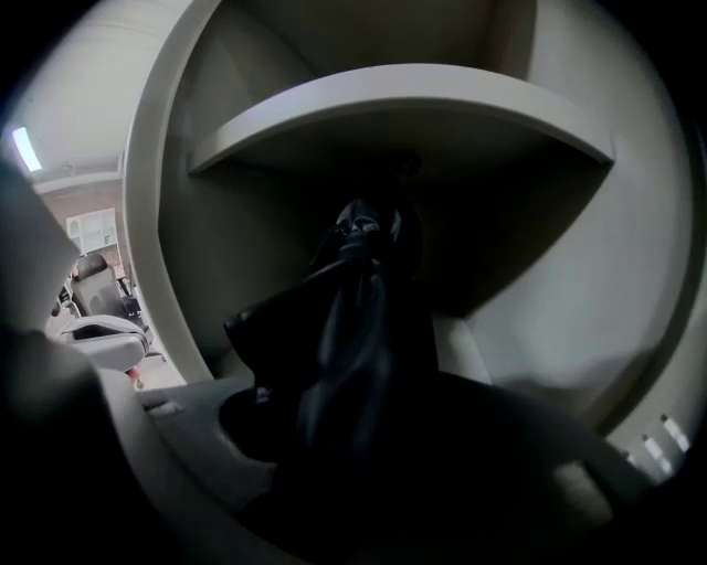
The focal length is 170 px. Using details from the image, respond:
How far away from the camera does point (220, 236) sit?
0.133m

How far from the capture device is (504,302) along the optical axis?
13.6 cm

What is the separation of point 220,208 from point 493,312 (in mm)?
303

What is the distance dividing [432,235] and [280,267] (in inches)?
12.65

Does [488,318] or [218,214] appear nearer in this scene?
[218,214]

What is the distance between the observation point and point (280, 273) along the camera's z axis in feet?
0.744

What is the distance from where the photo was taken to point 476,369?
0.144 metres

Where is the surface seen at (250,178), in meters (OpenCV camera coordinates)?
(-0.114, -0.113, 0.147)

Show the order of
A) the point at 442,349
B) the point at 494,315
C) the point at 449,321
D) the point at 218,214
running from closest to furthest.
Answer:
the point at 218,214
the point at 494,315
the point at 442,349
the point at 449,321

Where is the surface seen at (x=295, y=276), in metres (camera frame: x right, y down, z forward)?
(-0.095, -0.009, 0.259)

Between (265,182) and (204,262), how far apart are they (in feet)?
0.380

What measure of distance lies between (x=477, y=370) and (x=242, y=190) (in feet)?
1.031

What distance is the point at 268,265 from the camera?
20.4cm

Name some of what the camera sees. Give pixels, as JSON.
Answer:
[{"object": "shelf", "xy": [397, 95]}]

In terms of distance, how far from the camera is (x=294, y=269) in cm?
25.4

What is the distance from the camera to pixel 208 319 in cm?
13.2

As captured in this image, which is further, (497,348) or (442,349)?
(442,349)

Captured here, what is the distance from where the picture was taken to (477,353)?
0.543ft
